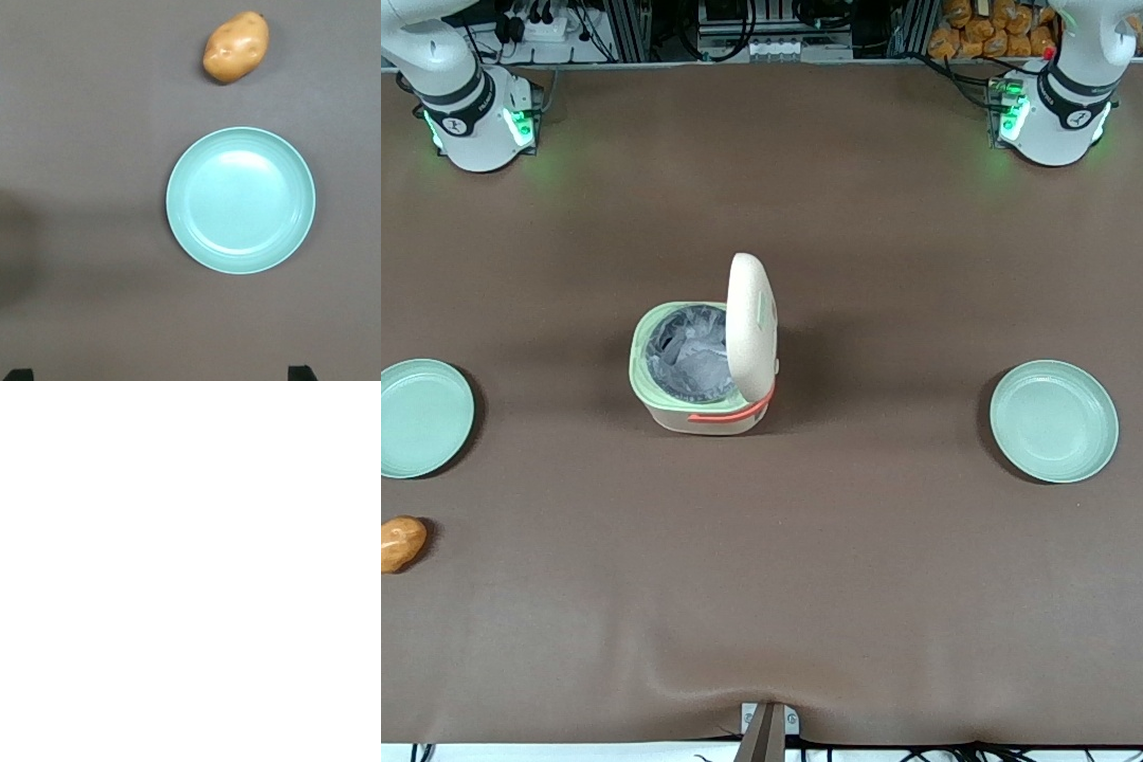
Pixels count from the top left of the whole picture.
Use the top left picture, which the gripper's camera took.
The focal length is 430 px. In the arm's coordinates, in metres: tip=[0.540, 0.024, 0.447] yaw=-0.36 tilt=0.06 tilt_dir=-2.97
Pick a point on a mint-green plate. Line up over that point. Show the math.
Mint-green plate: pixel (241, 200)
Where the gripper would land: (202, 205)
Error right in the picture ≈ 0.054 m
Error up in the picture ≈ 0.004 m
Picture right, in the arm's axes = (cos(yaw), sin(yaw)) = (cos(-0.36), sin(-0.36)) = (0.936, -0.352)
Picture up, in the arm's axes = (-sin(yaw), cos(yaw)) = (0.352, 0.936)
Move = error right · picture right + error up · picture up = 0.054 · (0.936, -0.352) + 0.004 · (0.352, 0.936) = (0.052, -0.015) m
Target = tip + move = (0.540, 0.024) + (0.052, -0.015) = (0.592, 0.009) m
Length of the move = √(0.052² + (-0.015)²) = 0.054 m
Already lined up (within 0.02 m)? 0.054 ≥ 0.02, so no
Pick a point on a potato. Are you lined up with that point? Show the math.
Potato: pixel (237, 46)
Where the gripper would land: (202, 205)
Error right in the picture ≈ 0.047 m
Error up in the picture ≈ 0.197 m
Picture right, in the arm's axes = (cos(yaw), sin(yaw)) = (cos(-0.36), sin(-0.36)) = (0.936, -0.352)
Picture up, in the arm's axes = (-sin(yaw), cos(yaw)) = (0.352, 0.936)
Move = error right · picture right + error up · picture up = 0.047 · (0.936, -0.352) + 0.197 · (0.352, 0.936) = (0.113, 0.168) m
Target = tip + move = (0.540, 0.024) + (0.113, 0.168) = (0.653, 0.192) m
Length of the move = √(0.113² + 0.168²) = 0.202 m
Lined up (within 0.02 m)? 0.202 ≥ 0.02, so no
